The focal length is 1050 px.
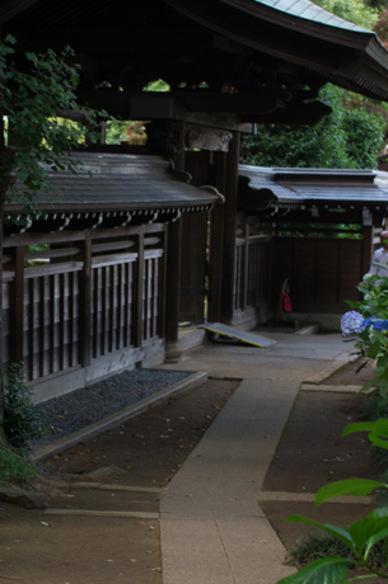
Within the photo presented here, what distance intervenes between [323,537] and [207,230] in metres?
13.7

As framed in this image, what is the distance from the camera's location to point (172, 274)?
51.2ft

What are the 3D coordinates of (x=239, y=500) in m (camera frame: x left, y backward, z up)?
(-0.35, -8.18, -1.62)

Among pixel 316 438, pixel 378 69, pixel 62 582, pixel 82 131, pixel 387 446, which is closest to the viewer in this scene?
pixel 387 446

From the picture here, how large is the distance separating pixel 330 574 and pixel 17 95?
6.41 meters

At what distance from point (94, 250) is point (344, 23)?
3.98 meters

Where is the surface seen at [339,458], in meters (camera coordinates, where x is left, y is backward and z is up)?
(-1.36, -10.01, -1.57)

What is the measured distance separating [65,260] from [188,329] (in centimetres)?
586

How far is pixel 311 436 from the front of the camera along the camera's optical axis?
11.1 meters

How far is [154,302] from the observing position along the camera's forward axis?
15.3 metres

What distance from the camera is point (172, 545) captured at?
6704mm

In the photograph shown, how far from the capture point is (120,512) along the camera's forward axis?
762 cm

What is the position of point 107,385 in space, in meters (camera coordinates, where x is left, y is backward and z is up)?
(1.07, -12.93, -1.15)

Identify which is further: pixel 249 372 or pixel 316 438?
pixel 249 372

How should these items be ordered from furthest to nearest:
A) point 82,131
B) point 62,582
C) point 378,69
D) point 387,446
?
point 378,69, point 82,131, point 62,582, point 387,446

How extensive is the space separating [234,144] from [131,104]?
13.4ft

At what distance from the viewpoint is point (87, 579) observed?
584 cm

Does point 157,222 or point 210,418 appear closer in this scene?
point 210,418

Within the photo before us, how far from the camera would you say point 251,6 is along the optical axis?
1259cm

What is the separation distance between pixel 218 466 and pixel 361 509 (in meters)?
1.92

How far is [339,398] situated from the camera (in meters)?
13.5

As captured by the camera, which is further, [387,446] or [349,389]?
[349,389]

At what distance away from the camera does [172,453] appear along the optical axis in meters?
10.0
